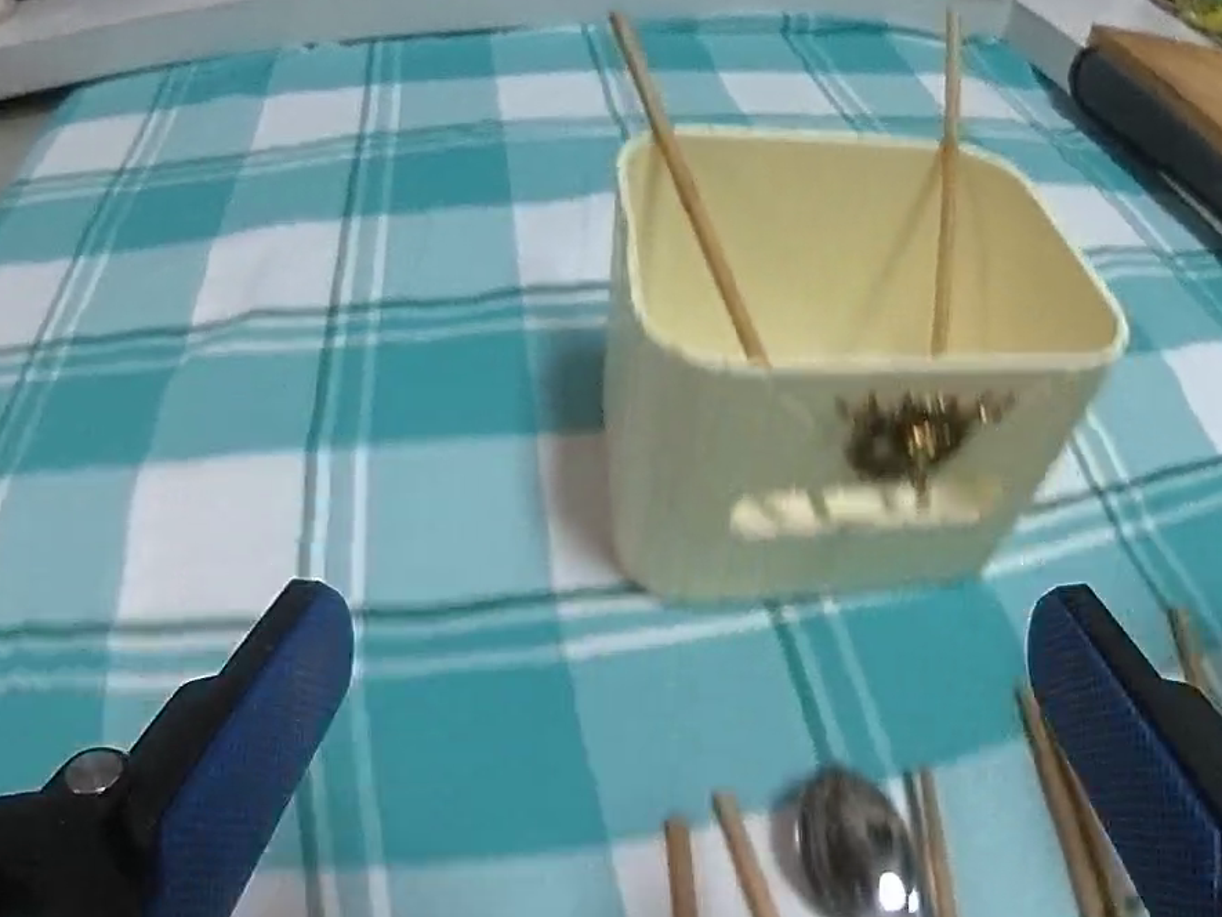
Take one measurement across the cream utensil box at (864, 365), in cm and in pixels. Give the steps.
Physical span ≈ 17.1 cm
Edges: (856, 589), (874, 139)
Span in the image = √((874 − 856)² + (589 − 139)²) = 450 px
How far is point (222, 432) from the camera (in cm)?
32.9
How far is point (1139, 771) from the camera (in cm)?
7.8
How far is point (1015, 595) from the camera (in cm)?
31.4
